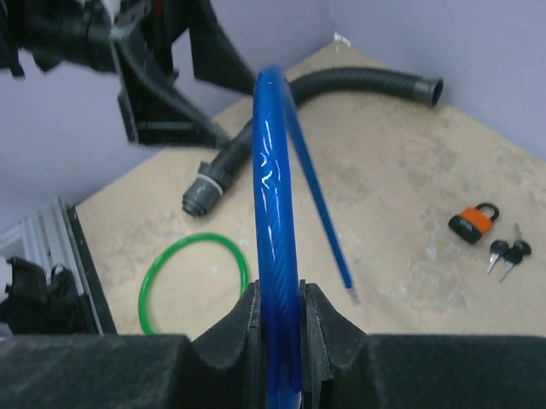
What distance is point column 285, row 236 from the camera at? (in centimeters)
11.1 centimeters
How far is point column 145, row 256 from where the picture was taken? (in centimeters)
67.3 centimeters
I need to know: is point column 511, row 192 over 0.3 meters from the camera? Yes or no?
yes
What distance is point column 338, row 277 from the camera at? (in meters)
0.551 meters
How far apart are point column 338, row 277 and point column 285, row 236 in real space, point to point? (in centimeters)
46.1 centimeters
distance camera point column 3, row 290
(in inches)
19.9 inches
